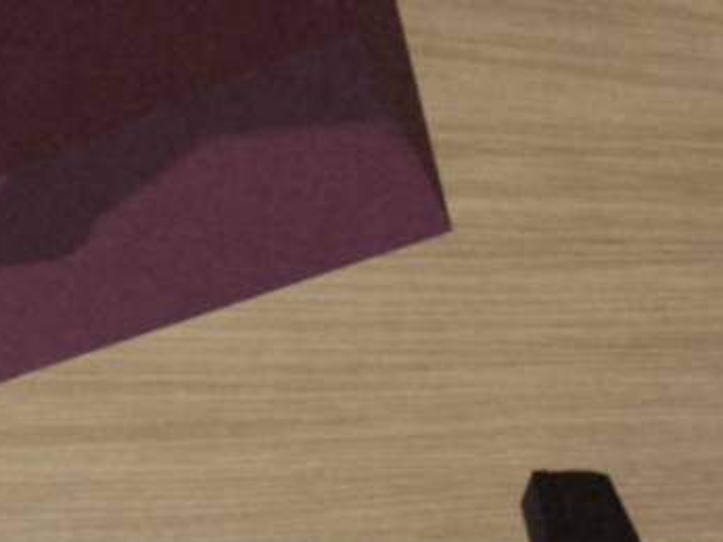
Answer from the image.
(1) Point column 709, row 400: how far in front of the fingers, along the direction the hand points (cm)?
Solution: Roughly 16.5 cm.
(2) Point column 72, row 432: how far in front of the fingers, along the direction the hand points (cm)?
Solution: Roughly 13.6 cm.
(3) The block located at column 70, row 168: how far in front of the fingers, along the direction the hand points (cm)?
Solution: Roughly 2.7 cm.
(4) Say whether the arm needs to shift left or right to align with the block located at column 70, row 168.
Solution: For the block located at column 70, row 168, it's left.
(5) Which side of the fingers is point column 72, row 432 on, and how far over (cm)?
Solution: Approximately 5.4 cm left.
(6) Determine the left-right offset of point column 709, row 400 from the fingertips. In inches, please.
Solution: Best guess: 7.0 in right.
